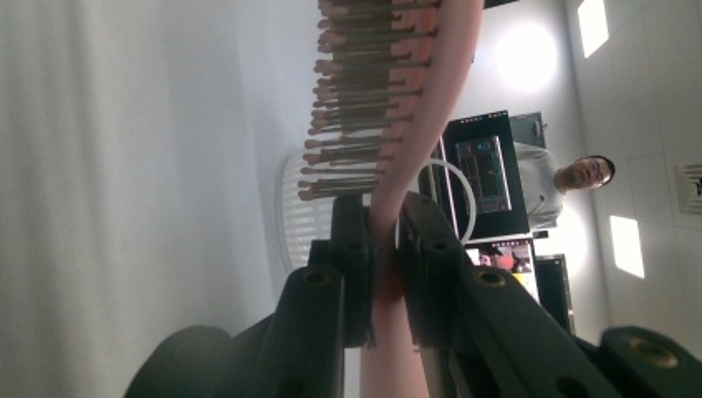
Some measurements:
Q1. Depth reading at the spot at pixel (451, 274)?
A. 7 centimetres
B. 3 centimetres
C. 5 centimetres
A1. A

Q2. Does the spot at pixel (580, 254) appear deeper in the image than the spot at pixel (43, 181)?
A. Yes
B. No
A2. A

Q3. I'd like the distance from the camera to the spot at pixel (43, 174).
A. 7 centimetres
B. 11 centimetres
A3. B

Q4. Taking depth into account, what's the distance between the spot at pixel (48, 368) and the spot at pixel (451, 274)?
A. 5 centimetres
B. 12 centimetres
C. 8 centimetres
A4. B

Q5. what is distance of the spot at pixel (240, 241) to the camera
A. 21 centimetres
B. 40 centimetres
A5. A

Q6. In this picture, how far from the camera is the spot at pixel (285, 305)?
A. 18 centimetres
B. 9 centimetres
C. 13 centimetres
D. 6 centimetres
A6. D

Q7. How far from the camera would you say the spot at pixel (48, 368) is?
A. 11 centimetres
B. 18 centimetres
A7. A

